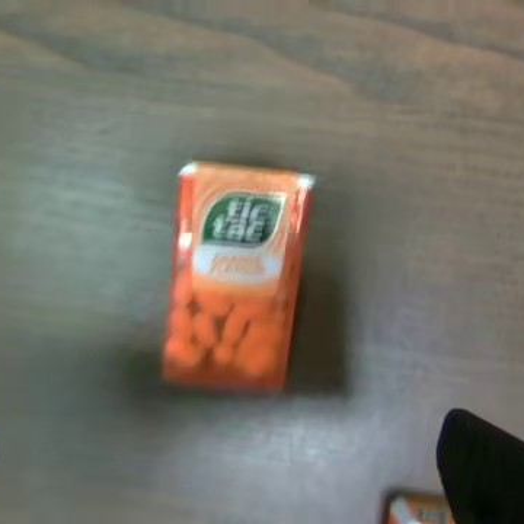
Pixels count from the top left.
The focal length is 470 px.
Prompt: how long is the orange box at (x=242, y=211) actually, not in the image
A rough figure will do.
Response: Maybe 64 mm.

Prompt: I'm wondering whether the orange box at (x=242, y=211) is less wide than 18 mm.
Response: no

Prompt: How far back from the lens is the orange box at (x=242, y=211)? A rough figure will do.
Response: 133 mm from the camera.

